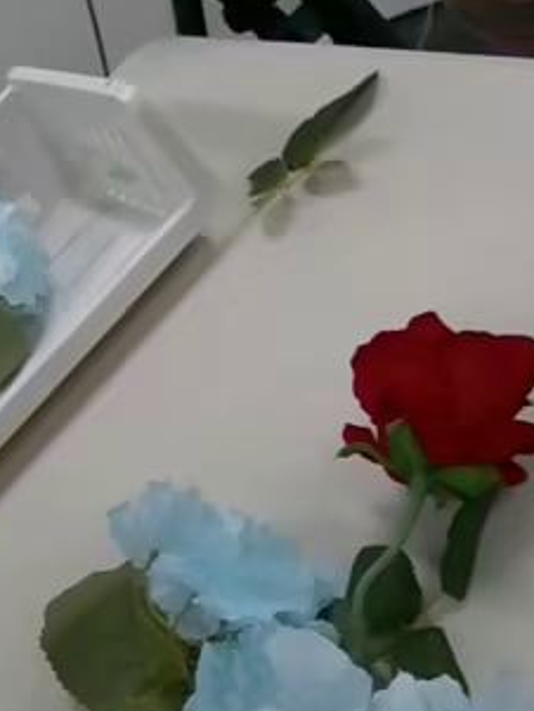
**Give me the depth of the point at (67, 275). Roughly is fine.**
It's roughly 80 cm from the lens.

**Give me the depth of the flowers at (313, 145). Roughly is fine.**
It's roughly 71 cm from the lens.

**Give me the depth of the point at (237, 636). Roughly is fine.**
It's roughly 37 cm from the lens.

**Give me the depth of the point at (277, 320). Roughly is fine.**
It's roughly 60 cm from the lens.

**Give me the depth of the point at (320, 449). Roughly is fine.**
It's roughly 50 cm from the lens.

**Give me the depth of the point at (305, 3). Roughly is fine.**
It's roughly 125 cm from the lens.

